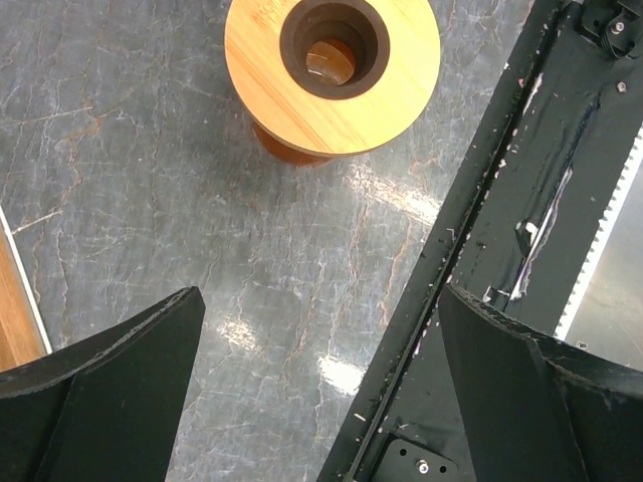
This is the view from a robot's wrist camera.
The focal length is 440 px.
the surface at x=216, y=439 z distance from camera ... 367 mm
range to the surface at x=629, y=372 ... 78 mm
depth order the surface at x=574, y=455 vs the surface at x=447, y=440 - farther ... the surface at x=447, y=440
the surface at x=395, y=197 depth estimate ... 387 mm
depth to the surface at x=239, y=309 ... 371 mm
